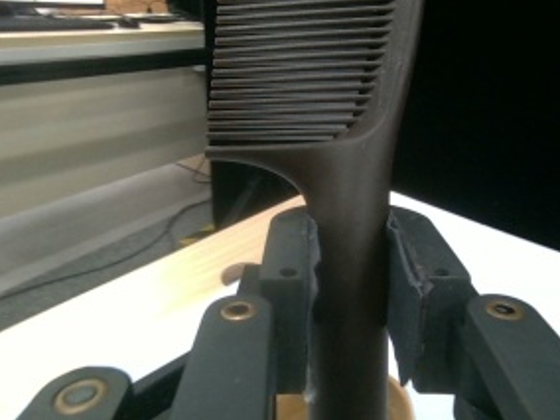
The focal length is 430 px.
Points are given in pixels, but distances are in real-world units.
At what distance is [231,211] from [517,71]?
3.282 feet

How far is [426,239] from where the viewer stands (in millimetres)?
90

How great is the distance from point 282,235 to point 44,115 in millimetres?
1403

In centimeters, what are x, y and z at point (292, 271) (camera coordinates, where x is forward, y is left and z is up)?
(8.0, -0.3, -1.1)

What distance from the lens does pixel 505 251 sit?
0.45 m

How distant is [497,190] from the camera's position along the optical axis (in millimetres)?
551

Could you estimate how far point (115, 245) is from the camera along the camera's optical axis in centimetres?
163.7

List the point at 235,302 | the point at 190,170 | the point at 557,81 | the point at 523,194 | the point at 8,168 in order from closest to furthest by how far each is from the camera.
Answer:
the point at 235,302 → the point at 557,81 → the point at 523,194 → the point at 8,168 → the point at 190,170

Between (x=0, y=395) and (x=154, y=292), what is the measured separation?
0.14m

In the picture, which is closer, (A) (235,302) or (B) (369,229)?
(A) (235,302)

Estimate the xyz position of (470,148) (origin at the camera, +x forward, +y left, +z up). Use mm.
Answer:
(569, -260, 84)

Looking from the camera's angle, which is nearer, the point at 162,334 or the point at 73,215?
the point at 162,334

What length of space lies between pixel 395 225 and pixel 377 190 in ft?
0.04

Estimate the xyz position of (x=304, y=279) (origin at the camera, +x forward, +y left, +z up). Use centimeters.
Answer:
(7.8, -0.5, -1.3)

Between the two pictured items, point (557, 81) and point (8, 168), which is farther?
point (8, 168)

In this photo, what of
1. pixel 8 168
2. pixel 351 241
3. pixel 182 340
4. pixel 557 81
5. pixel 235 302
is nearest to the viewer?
pixel 235 302

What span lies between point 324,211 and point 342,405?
44 millimetres

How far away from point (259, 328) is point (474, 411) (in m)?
0.04

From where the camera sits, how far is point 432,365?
78 millimetres

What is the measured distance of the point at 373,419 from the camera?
0.10 m

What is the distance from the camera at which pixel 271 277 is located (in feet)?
0.26

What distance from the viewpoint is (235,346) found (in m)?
0.06

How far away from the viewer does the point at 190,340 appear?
1.052ft
